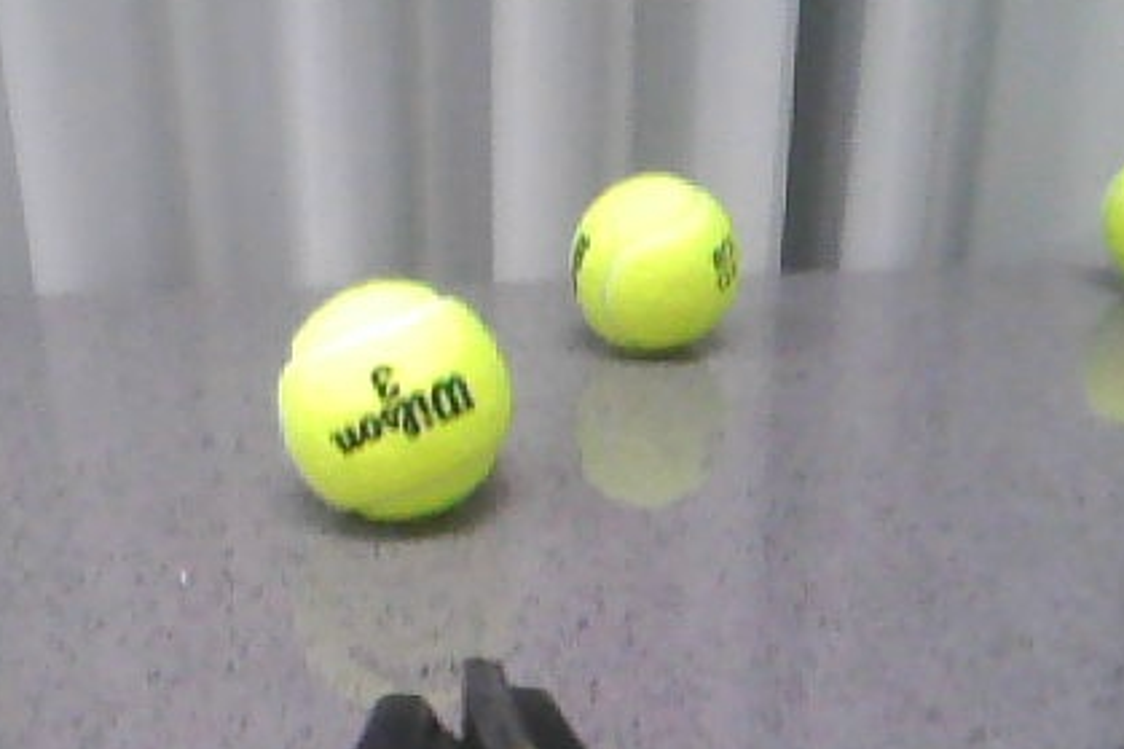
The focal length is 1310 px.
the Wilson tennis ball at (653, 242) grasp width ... 66 mm
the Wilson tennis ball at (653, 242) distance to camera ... 510 mm
